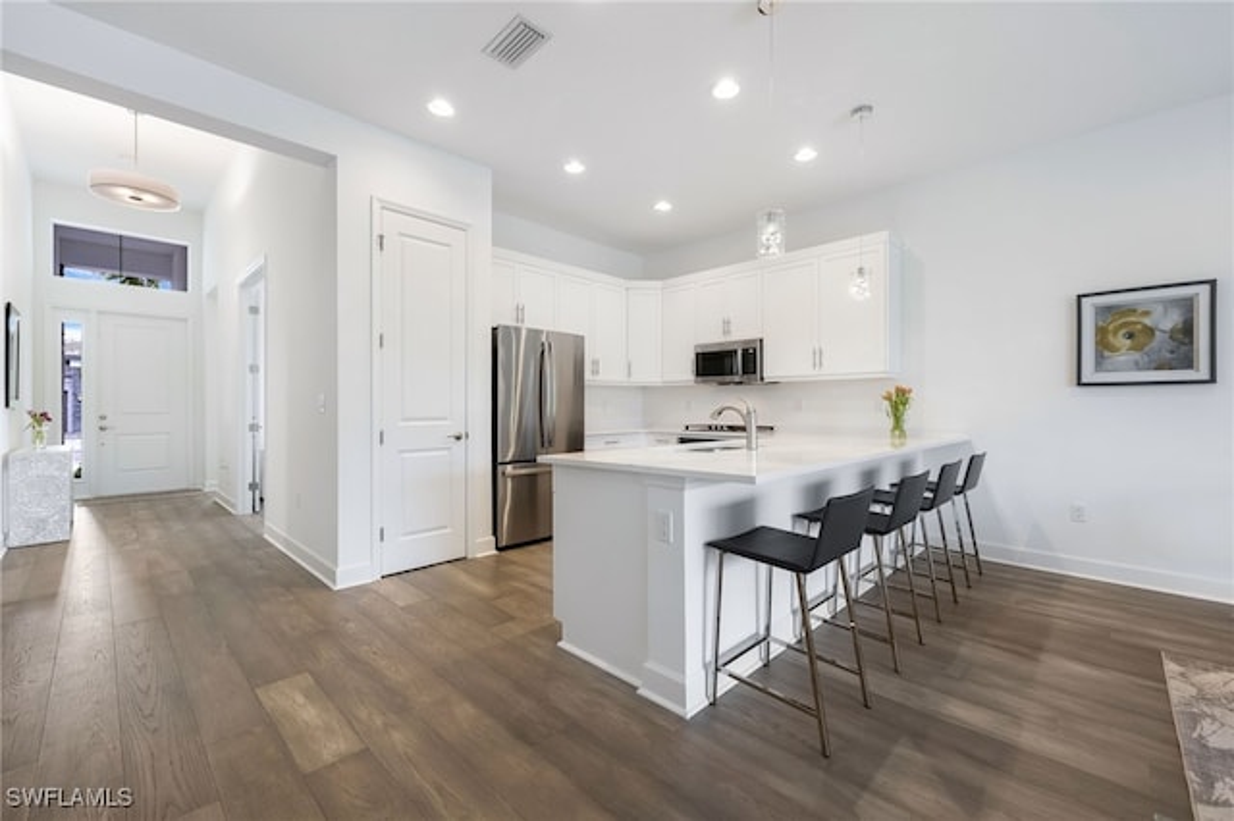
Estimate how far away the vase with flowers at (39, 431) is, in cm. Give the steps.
Endpoints: (39, 410), (39, 448)
Real size ≈ 33.5 cm
Size in the image = 448 - 410 = 38 px
Focal length ≈ 510 px
Depth = focal length * real size / size in the image = 510 * 33.5 / 38 = 449.6 cm
